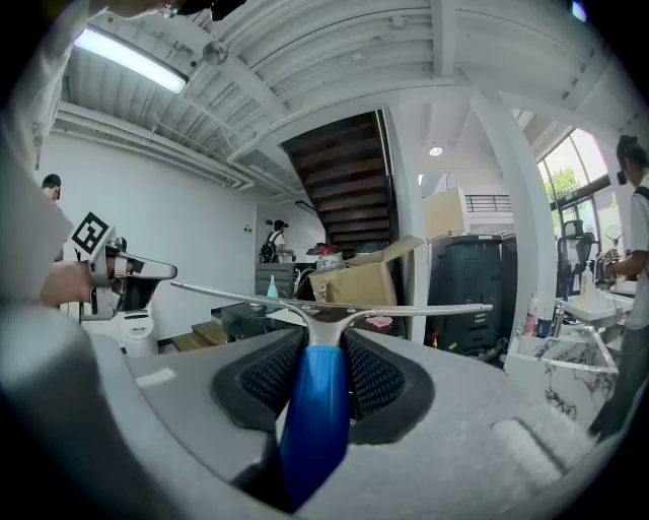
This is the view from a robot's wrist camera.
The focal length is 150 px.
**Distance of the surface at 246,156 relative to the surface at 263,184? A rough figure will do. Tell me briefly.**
Looks like 0.7 m.

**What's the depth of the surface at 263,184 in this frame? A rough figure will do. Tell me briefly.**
I'd estimate 2.6 m.

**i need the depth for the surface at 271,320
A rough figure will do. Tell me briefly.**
Depth: 0.7 m.

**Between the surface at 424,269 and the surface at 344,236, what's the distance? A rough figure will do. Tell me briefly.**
About 2.1 m, straight-line.

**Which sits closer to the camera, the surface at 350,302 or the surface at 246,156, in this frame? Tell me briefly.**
Should be the surface at 350,302.

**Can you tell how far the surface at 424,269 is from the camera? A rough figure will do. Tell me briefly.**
It's 1.0 m away.

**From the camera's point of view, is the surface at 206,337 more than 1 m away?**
Yes.

